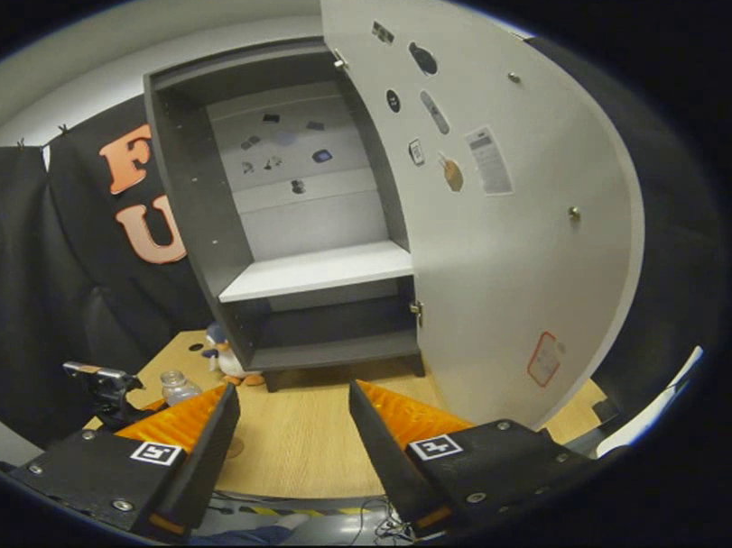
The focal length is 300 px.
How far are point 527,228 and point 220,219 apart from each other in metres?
0.598

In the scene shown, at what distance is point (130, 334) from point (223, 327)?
755 millimetres

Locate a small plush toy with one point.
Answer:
(223, 360)

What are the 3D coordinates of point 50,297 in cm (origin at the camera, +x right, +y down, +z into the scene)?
(-108.4, 9.7, 54.6)

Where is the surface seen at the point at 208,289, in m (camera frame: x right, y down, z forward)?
(-0.286, 0.033, 0.468)

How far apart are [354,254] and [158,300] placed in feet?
2.590

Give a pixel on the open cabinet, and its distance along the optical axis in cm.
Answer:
(302, 216), 74.8 cm

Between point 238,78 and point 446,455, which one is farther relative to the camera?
point 238,78

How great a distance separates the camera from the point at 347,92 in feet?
2.002

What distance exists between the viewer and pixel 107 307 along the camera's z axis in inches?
30.46

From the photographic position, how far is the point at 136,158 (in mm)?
712

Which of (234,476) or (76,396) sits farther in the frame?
(76,396)

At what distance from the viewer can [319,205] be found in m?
0.747

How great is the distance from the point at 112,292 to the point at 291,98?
1.028 m

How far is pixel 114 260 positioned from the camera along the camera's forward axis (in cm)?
77.6

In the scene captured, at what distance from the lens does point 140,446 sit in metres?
0.055

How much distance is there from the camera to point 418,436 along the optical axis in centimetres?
9.5

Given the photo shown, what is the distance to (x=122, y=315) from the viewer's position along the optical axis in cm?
82.0

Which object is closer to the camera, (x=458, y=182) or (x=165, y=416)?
(x=165, y=416)
